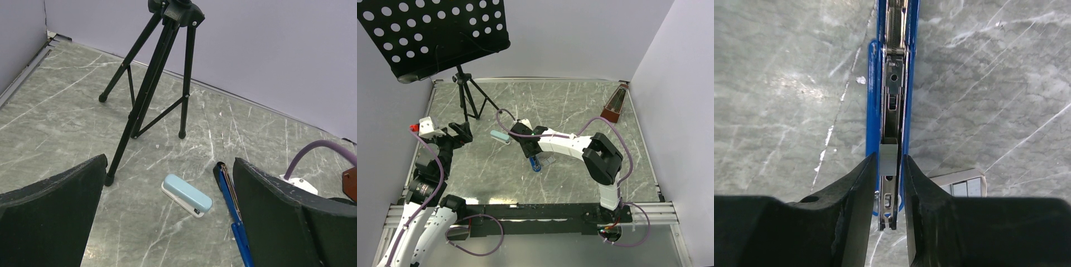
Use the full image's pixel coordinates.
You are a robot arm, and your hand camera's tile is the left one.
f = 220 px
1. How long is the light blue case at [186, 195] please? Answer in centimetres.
Approx. 10.2 cm.
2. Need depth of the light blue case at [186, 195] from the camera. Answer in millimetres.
Approx. 420 mm.
